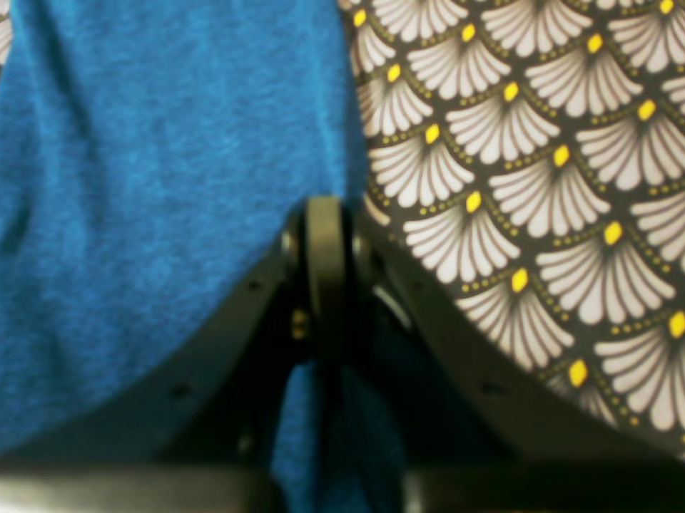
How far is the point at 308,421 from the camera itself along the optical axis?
105 mm

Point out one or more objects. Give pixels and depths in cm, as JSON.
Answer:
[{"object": "sleeve", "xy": [154, 178], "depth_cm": 13.5}]

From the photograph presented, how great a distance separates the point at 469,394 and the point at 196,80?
0.142 m

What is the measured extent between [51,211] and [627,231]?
7.17 inches

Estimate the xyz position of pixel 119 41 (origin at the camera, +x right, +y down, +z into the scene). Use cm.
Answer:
(-8.7, -8.4, 15.1)

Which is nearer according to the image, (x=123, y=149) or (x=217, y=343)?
(x=217, y=343)

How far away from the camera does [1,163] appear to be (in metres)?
0.143

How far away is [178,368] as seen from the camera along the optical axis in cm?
6.2

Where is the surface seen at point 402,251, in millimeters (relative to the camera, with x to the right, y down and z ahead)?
(14, -1, 95)

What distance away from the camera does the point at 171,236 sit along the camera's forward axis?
0.129 m

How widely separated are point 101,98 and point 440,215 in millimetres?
131

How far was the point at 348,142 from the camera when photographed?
0.416 ft

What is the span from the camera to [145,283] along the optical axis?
12.4cm

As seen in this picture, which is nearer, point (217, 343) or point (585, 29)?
point (217, 343)

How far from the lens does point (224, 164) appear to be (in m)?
0.134

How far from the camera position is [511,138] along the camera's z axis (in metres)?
0.119

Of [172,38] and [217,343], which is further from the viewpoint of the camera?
[172,38]

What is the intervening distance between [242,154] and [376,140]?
4.6 centimetres
